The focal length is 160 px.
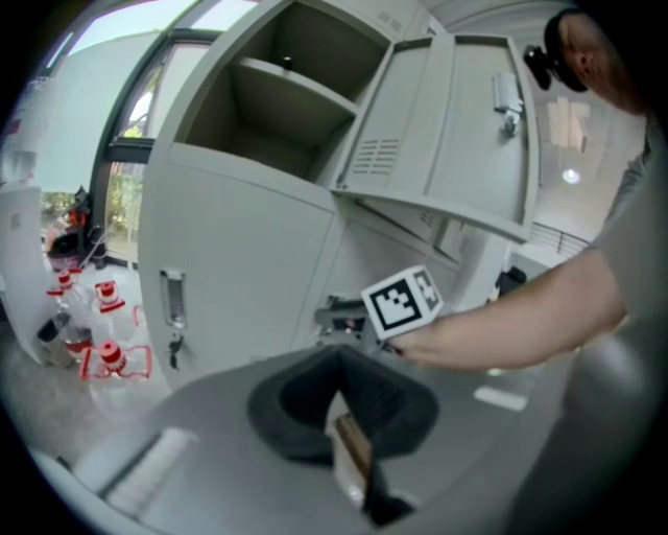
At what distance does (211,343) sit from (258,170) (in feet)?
1.008

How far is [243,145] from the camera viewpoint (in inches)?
16.72

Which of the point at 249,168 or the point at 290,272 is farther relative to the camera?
the point at 290,272

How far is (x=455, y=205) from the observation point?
128 millimetres

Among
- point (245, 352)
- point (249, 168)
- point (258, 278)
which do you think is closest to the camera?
point (249, 168)

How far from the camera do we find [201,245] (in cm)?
18.3

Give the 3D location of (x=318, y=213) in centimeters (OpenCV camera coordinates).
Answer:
(-2.7, -8.7, 24.2)

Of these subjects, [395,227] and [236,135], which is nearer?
[395,227]

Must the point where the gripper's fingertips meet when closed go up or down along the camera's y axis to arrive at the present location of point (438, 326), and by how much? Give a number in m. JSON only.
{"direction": "down", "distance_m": 0.025}

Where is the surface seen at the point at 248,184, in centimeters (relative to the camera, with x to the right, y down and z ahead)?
(-11.9, -11.5, 18.5)

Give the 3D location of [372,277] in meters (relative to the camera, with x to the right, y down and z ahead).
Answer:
(0.080, 0.021, 0.342)

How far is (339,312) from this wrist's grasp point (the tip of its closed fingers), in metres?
0.133

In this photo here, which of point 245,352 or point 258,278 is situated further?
point 245,352

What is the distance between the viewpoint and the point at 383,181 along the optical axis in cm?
19.5

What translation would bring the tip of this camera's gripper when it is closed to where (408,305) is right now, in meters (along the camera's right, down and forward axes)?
(0.073, -0.012, 0.053)

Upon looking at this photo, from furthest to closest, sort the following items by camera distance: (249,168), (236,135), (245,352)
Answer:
(236,135), (245,352), (249,168)

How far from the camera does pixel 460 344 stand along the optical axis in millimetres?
157

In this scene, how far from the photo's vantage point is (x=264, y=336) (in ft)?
0.912

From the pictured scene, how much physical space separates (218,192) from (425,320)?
0.300 metres

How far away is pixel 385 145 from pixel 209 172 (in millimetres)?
250

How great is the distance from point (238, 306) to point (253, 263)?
0.082 metres

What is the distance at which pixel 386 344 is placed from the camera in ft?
0.615

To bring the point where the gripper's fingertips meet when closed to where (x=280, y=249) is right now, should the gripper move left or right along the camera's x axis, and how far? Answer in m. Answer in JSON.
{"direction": "left", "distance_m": 0.094}

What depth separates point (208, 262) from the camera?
19.5 centimetres

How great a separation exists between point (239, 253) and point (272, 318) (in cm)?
13.2

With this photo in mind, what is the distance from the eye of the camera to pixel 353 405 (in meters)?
0.084

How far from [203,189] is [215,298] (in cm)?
16.4
